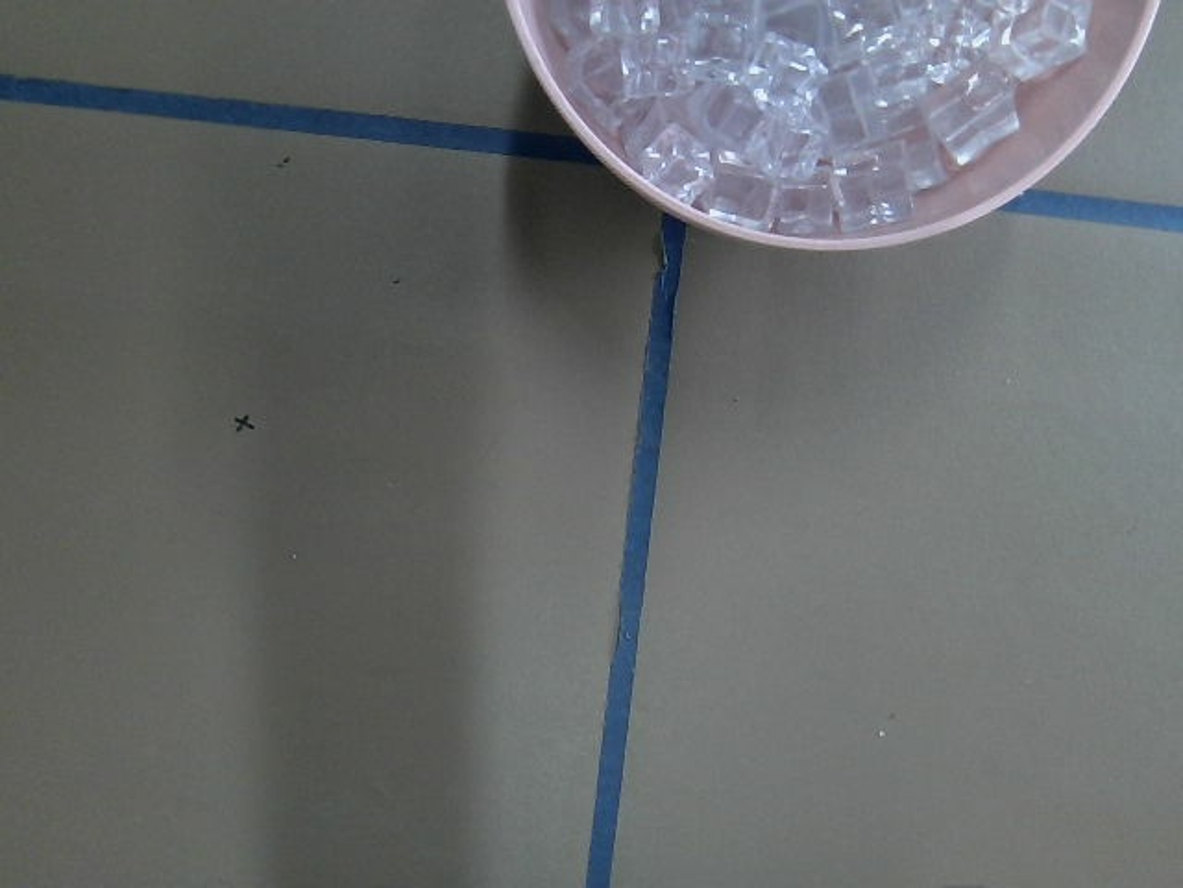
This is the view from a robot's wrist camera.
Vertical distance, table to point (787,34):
2.3 inches
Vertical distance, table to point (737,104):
2.3 inches
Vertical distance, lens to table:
14.0 inches
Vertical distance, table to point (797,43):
2.3 inches
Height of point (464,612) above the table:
0.0 inches
